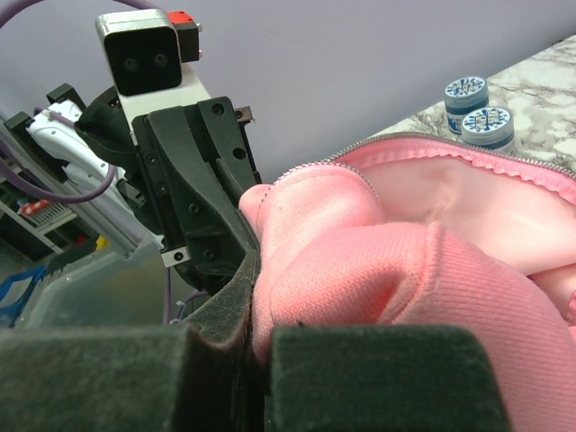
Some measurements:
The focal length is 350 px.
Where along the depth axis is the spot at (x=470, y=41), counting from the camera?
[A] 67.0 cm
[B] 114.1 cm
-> [A] 67.0 cm
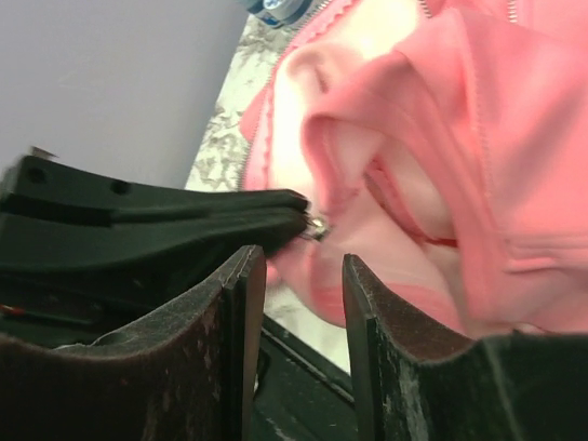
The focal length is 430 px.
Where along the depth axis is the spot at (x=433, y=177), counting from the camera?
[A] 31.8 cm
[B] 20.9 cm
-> [B] 20.9 cm
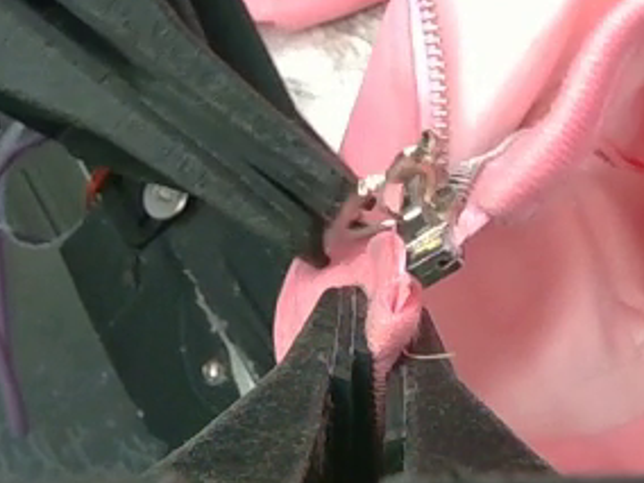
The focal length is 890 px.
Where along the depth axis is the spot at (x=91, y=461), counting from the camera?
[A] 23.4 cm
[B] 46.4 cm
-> [B] 46.4 cm
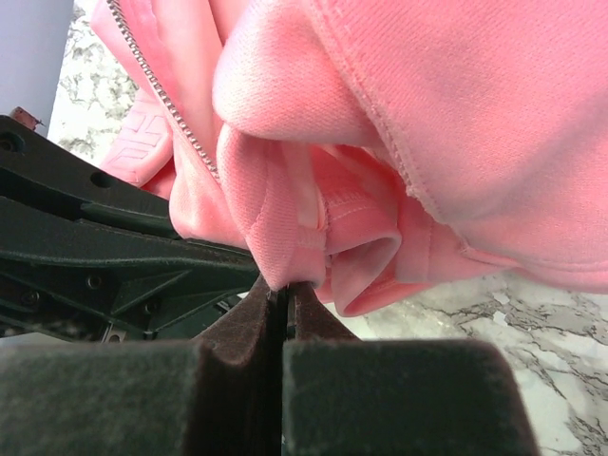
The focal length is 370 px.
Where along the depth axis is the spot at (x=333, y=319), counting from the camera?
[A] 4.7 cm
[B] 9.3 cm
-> [B] 9.3 cm
